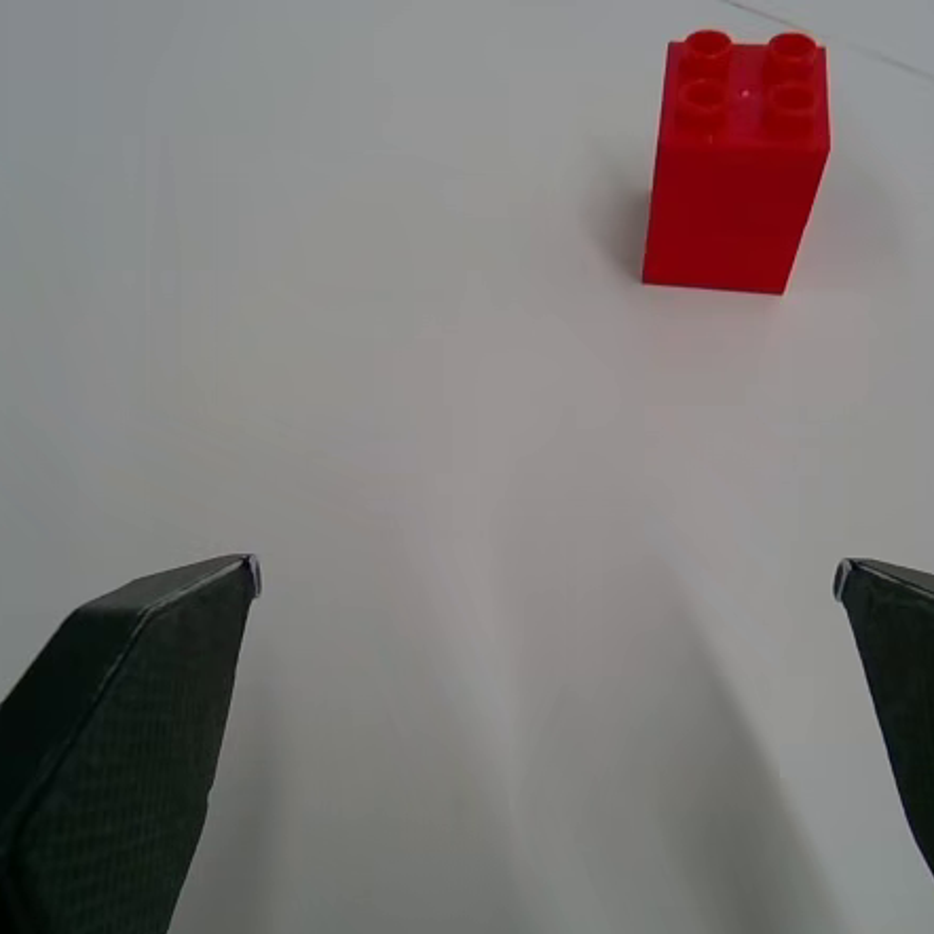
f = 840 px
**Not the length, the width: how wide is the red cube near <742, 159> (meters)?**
I'd say 0.031 meters.

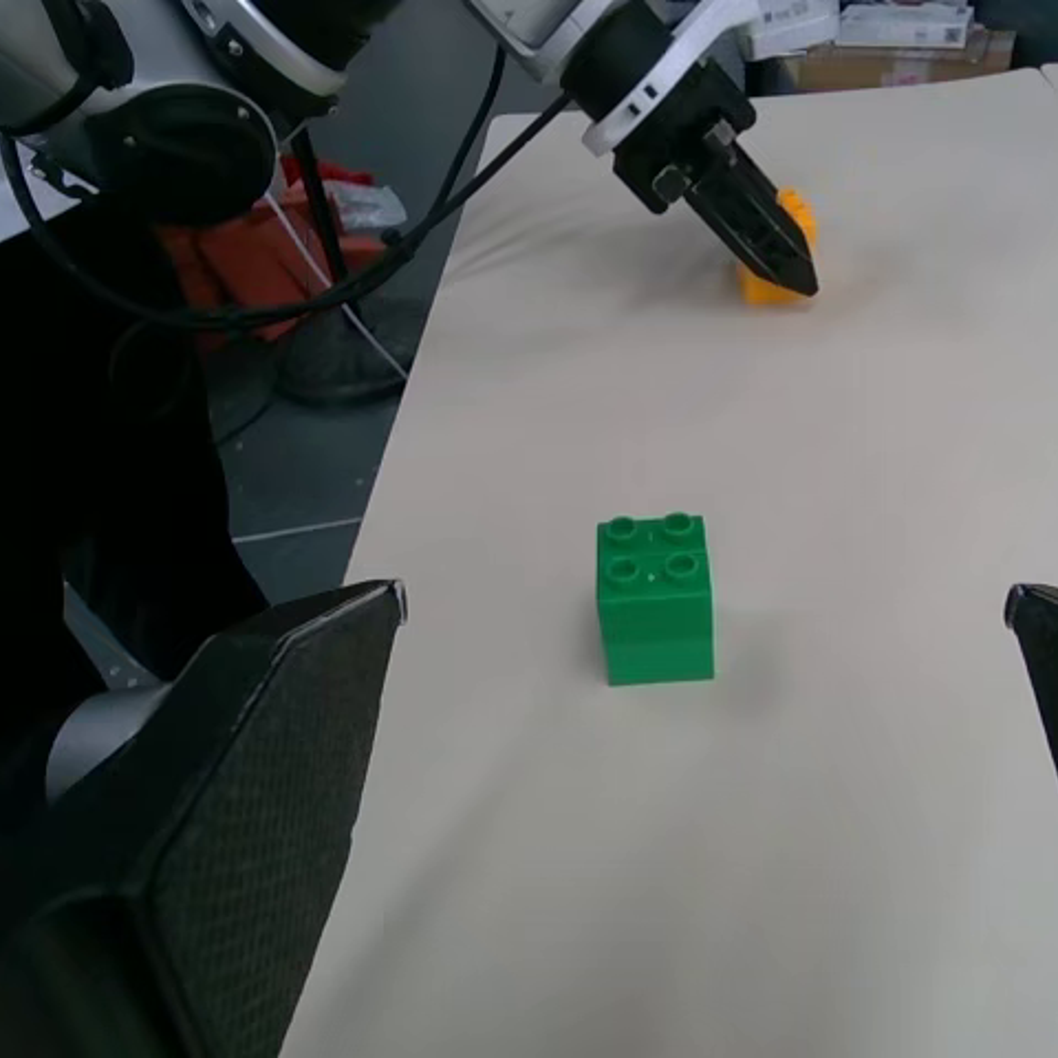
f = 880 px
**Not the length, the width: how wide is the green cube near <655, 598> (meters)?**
I'd say 0.028 meters.

